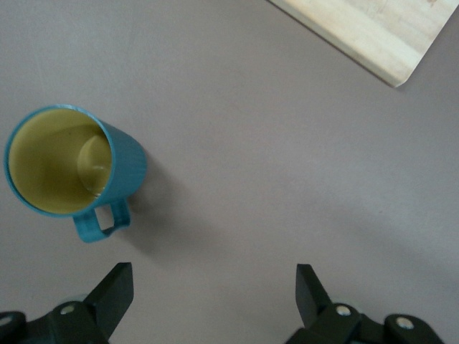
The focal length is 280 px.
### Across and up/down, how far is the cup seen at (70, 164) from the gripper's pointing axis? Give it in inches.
To line the gripper up with the cup seen at (70, 164) in its own frame, it should move 5.9 in to the left and 2.5 in up.

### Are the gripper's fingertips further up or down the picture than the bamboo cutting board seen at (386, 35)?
The gripper's fingertips are further down in the picture.

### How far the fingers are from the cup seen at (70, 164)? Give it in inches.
Looks like 7.9 in.

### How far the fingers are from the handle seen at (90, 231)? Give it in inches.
Looks like 4.5 in.

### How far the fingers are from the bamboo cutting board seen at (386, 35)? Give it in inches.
Looks like 11.9 in.

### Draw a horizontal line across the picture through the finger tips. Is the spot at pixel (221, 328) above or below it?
The spot at pixel (221, 328) appears below the finger tips in the picture.

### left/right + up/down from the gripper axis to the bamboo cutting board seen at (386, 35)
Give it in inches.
The gripper should go 6.8 in to the right and 7.8 in up.

